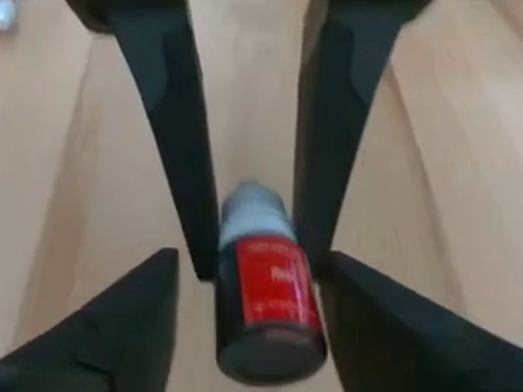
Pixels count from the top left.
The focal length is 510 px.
**Question:** Any idea how wide the small dark bottle is?
**Answer:** 0.018 m

